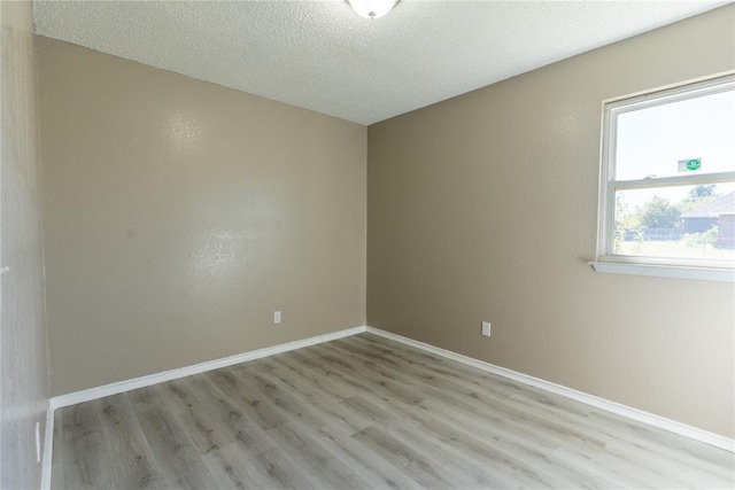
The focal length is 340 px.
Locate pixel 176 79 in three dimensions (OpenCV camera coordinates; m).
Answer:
(-1.61, -1.39, 2.88)

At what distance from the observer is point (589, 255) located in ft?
8.28

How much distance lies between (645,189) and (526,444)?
6.08 feet

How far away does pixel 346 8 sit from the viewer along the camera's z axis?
80.8 inches

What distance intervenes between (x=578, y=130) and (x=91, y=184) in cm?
363

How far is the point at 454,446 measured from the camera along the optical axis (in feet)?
6.69

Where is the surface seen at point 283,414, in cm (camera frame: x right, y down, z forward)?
(-58, 118, 238)

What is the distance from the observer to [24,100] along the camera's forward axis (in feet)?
5.01

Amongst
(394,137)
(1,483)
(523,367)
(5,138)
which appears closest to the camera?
(1,483)

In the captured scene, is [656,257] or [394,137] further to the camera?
[394,137]

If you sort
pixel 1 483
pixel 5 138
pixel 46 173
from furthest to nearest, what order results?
pixel 46 173
pixel 5 138
pixel 1 483

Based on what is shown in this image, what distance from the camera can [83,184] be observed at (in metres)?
2.51

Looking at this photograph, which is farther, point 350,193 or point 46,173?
point 350,193

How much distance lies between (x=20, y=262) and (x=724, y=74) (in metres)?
3.56

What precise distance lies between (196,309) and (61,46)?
2157 millimetres

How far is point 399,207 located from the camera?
3963mm

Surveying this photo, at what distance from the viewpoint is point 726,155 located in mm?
2021

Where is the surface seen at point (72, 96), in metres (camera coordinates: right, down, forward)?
(-2.11, -1.06, 2.46)

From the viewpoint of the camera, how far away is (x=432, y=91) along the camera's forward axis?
3.21 metres

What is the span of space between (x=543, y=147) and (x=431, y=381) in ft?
7.00

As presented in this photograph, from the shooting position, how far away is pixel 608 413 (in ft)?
7.88

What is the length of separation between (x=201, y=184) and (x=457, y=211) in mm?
2396

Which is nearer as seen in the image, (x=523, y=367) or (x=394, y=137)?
(x=523, y=367)
